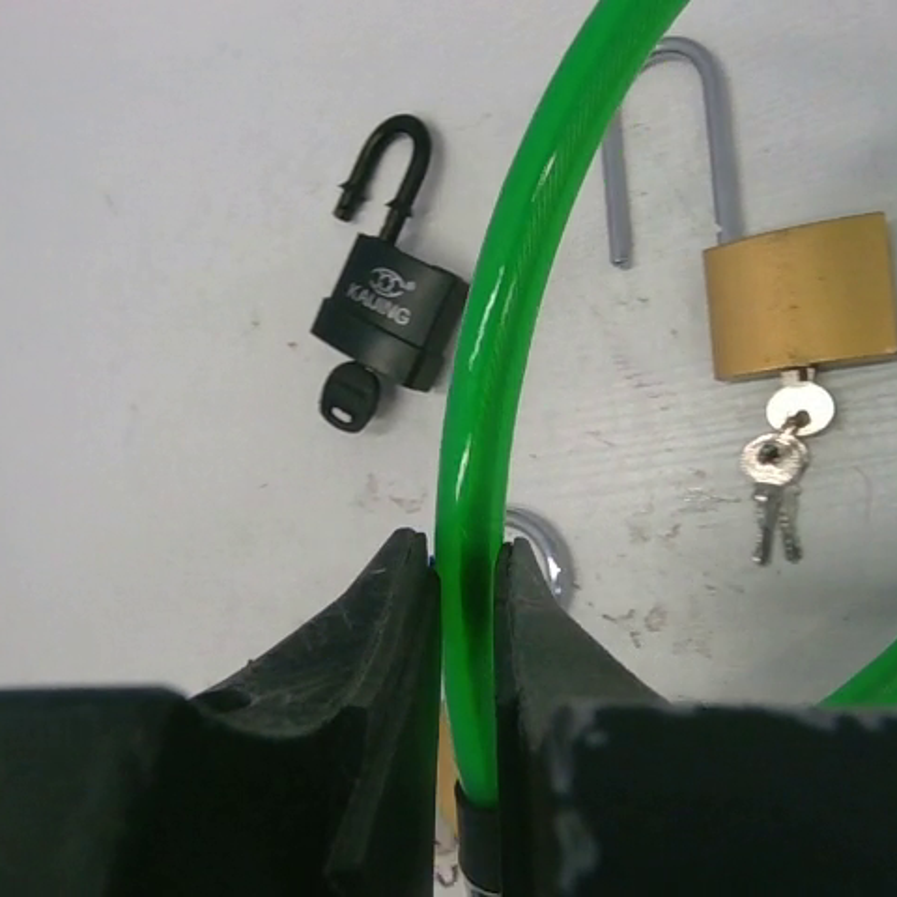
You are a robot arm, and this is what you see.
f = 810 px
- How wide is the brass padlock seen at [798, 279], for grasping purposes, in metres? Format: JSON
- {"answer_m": 0.056}
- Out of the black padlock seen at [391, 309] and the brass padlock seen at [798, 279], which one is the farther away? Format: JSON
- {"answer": "black padlock"}
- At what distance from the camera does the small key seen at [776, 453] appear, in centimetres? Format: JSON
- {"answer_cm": 27.2}
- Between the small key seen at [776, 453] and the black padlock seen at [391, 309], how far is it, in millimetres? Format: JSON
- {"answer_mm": 155}
